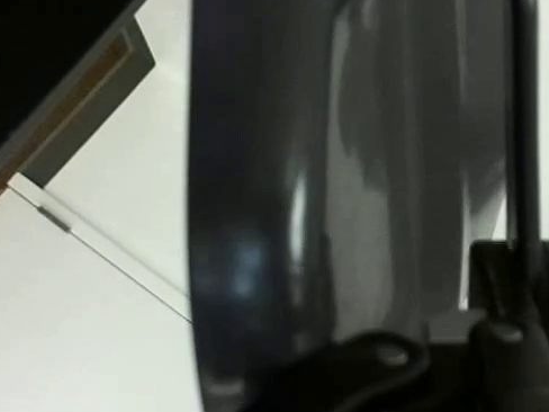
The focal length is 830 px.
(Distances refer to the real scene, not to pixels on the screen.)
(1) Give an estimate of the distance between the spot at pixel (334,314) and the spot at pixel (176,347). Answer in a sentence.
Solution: I get 8.7 ft.
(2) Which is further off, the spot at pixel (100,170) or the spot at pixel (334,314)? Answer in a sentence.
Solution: The spot at pixel (100,170) is the farther one.
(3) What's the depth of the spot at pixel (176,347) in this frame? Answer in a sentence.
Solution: I'd estimate 8.9 ft.
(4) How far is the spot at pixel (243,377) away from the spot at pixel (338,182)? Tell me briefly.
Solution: ~0.1 ft
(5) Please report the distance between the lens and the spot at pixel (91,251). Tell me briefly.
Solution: 9.4 ft, roughly.
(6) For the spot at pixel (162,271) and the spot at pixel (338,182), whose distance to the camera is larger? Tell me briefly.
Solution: The spot at pixel (162,271).
